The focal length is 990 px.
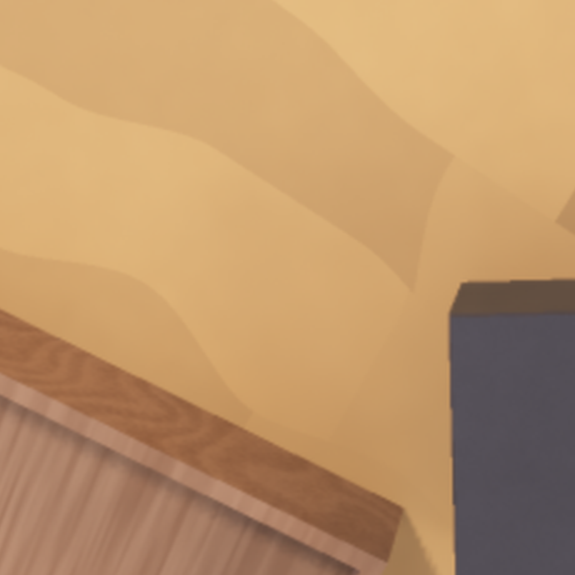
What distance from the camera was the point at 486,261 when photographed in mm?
202

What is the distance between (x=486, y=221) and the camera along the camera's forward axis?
7.91 inches

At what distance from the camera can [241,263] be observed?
0.696 ft

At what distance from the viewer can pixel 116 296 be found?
0.219 metres

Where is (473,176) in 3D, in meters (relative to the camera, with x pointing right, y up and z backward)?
(0.037, 0.022, -0.201)

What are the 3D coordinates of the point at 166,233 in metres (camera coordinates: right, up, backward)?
(-0.025, 0.011, -0.215)

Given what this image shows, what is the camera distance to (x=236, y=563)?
21.6 centimetres

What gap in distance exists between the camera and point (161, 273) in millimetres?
216

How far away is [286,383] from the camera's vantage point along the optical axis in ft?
0.698

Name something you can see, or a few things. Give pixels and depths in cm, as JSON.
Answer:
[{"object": "tray", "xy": [1, 556], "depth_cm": 22.7}]

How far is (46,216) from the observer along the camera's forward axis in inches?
8.66
